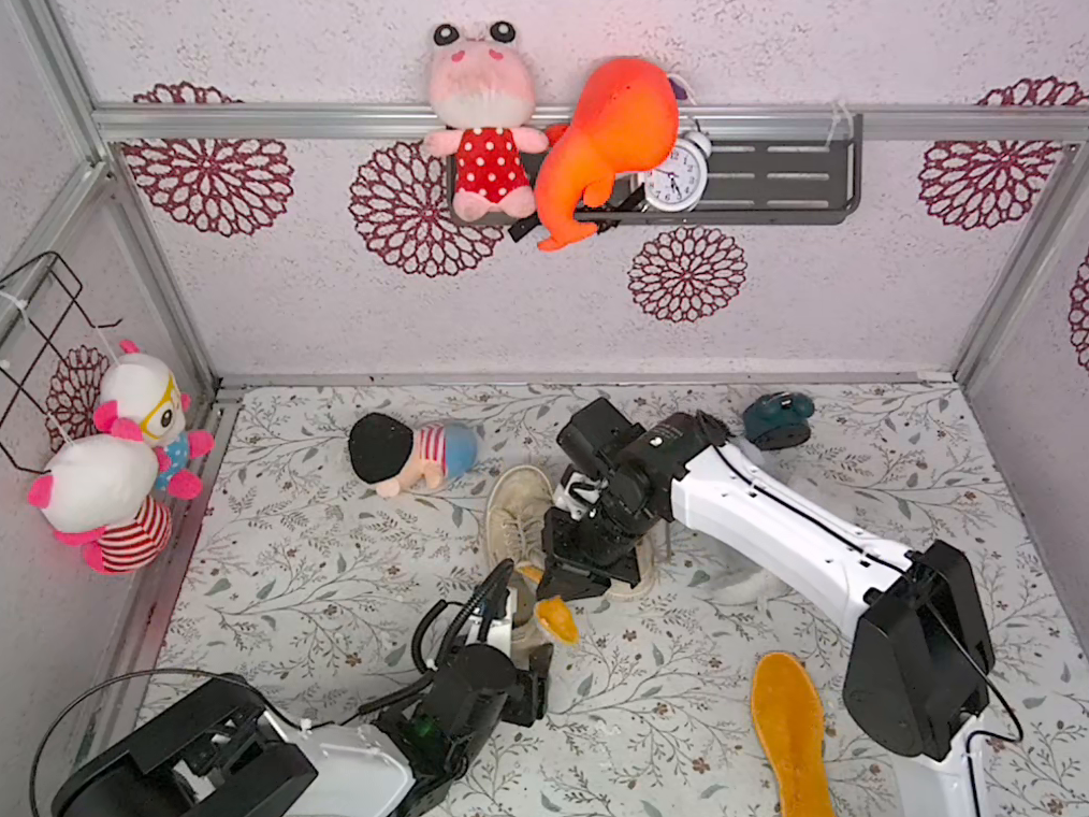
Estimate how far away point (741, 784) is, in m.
0.860
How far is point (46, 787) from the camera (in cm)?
45.4
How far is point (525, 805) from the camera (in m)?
0.842
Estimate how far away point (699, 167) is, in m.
0.917
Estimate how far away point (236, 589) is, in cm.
100.7
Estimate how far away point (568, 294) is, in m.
1.176
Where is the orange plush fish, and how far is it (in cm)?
(625, 118), 84.4 cm
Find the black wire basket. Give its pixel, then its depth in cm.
(2, 386), 77.1 cm
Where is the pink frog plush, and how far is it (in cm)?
(482, 90), 83.8 cm
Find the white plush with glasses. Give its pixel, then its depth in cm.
(139, 397), 95.4 cm
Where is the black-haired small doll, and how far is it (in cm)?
(392, 456), 104.9 cm
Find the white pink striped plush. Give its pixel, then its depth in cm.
(98, 496), 86.5 cm
